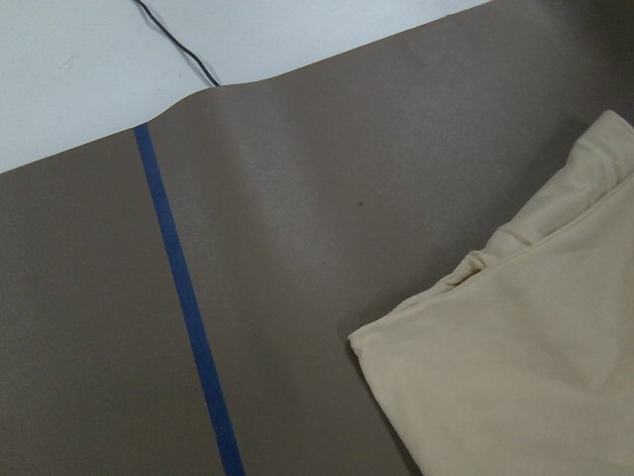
Camera-to-spot at (80, 130) range? -> 0.455 m
How far does the spot at (143, 381) lie from the point of view of this shot? -> 0.265 m
For the spot at (463, 121) and the spot at (139, 413), whose distance to the camera is larger? -> The spot at (463, 121)
whats closer to the camera the spot at (501, 203) or the spot at (144, 35) -> The spot at (501, 203)
Where along the depth axis is the spot at (310, 41), counting from the camera? -> 0.474 m
